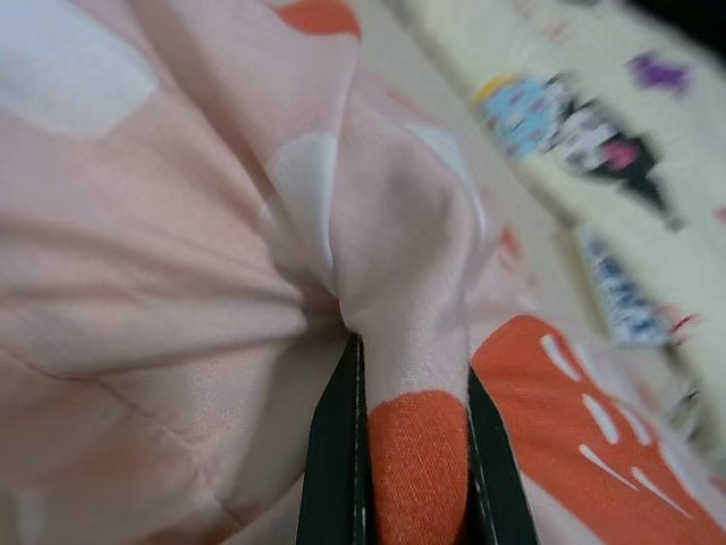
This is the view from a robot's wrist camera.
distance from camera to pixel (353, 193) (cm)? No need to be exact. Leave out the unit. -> 10
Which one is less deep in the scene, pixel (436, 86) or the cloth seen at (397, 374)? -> cloth seen at (397, 374)
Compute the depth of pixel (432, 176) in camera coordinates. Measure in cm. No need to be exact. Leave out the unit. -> 9
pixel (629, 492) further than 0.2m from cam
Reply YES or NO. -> NO
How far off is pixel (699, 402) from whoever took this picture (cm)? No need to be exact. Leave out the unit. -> 52
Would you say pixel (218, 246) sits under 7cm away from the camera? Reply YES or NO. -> NO
